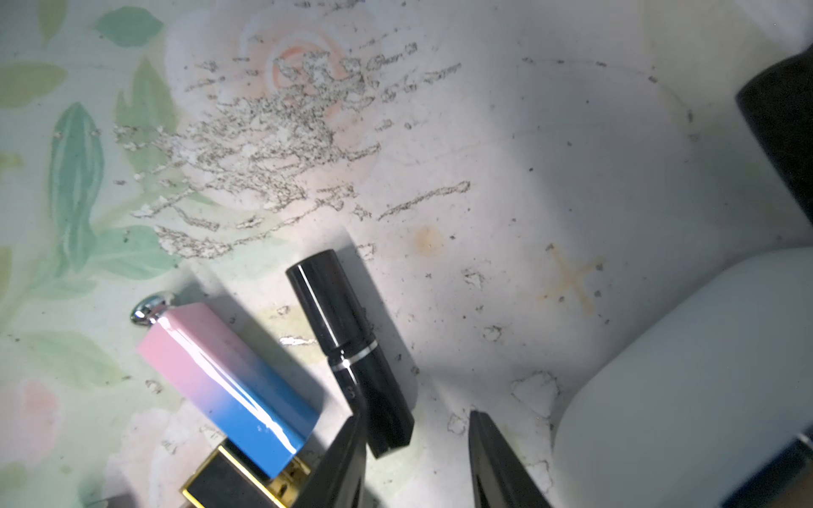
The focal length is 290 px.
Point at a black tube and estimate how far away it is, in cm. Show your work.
Position in the image: (317, 277)
Edges: (307, 258), (398, 447)
Apparent span = sqrt((398 - 307)^2 + (447 - 258)^2) = 210 px
Real span ≈ 7.6 cm
Depth = focal length * real span / apparent span = 290 * 7.6 / 210 = 10.5 cm
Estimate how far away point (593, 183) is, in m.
0.12
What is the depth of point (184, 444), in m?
0.12
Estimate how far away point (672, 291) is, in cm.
12.4
